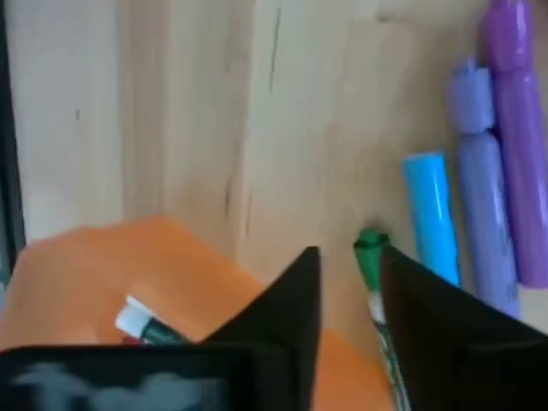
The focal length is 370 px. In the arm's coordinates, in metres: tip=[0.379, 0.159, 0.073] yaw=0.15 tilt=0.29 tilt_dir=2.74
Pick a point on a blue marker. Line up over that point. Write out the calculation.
Blue marker: at (428, 192)
Spot straight below the gripper: (381, 210)
Gap right in the image ≈ 0.021 m
Gap up in the image ≈ 0.012 m
Image right, in the arm's axes = (cos(yaw), sin(yaw)) = (cos(0.15), sin(0.15)) = (0.989, 0.149)
Image up, in the arm's axes = (-sin(yaw), cos(yaw)) = (-0.149, 0.989)
Move = gap right × image right + gap up × image up = 0.021 × (0.989, 0.149) + 0.012 × (-0.149, 0.989) = (0.019, 0.015) m
Target = tip + move = (0.379, 0.159) + (0.019, 0.015) = (0.398, 0.174) m
Distance to move = √(0.019² + 0.015²) = 0.024 m
Lined up before the move (within 0.02 m)? 0.024 ≥ 0.02, so no
